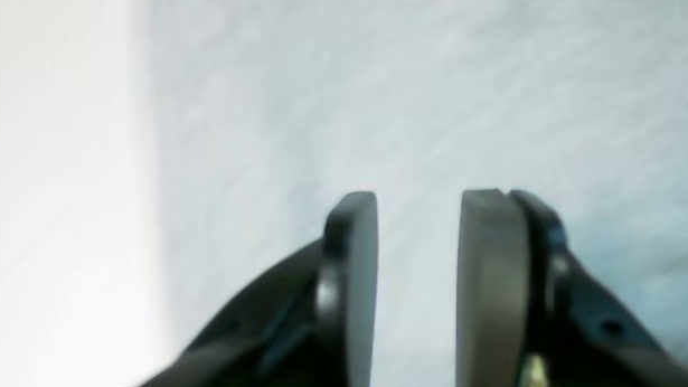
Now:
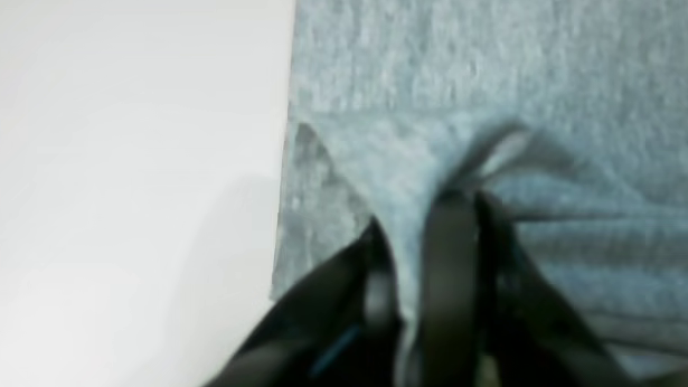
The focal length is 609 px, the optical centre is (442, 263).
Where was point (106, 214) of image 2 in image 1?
out of view
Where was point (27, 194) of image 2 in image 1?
out of view
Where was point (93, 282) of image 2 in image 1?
out of view
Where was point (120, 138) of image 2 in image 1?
out of view
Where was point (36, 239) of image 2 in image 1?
out of view
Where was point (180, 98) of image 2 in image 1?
out of view
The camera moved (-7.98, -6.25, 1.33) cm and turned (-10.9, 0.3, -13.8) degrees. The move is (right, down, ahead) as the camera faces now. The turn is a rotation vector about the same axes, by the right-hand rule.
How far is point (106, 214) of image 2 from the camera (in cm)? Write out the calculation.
In image 1: out of view, so can't triangulate
Depth ≈ 15.8 cm
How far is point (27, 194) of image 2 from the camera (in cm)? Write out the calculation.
In image 1: out of view, so can't triangulate
Depth ≈ 15.3 cm
